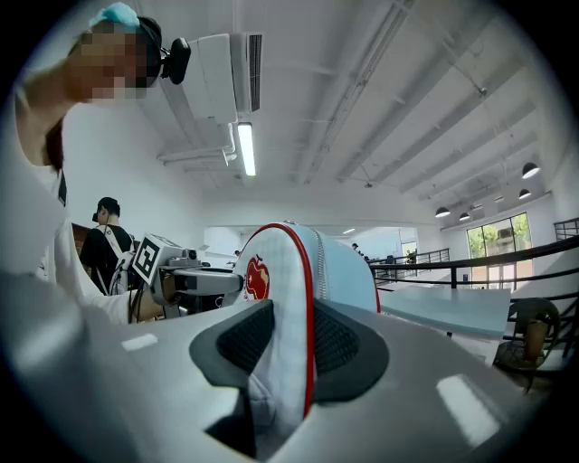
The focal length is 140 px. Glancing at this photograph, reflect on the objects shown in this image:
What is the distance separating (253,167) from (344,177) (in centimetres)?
272.7

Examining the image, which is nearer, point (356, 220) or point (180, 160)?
point (180, 160)

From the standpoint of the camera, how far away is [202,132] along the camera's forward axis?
1953 millimetres

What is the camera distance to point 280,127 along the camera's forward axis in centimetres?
224.4

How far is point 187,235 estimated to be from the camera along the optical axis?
2724 millimetres

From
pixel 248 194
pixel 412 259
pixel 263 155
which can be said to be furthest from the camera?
pixel 412 259

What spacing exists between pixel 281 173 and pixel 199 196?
238.6cm

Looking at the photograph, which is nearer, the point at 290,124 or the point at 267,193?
the point at 290,124

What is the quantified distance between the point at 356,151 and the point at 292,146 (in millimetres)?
1710

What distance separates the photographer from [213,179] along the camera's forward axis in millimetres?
3207

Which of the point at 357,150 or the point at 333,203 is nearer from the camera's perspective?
the point at 357,150

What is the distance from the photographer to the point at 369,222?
438.2cm

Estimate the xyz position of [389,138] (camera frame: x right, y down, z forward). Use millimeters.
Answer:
(2489, -2300, 2566)

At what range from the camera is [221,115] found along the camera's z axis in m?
1.233

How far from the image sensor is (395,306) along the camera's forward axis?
1.020 metres

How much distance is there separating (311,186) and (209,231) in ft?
11.426

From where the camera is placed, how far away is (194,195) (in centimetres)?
305.5

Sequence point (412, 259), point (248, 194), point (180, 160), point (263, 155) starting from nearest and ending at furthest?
point (180, 160), point (263, 155), point (248, 194), point (412, 259)

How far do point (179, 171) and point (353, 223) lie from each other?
496.9 cm

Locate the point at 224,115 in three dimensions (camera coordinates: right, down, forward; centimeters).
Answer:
(-76.8, -138.1, 124.9)

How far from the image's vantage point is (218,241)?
448.3 centimetres

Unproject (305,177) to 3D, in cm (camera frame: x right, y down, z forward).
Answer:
(46.3, -155.4, 380.6)

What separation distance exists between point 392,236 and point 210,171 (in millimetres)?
8234
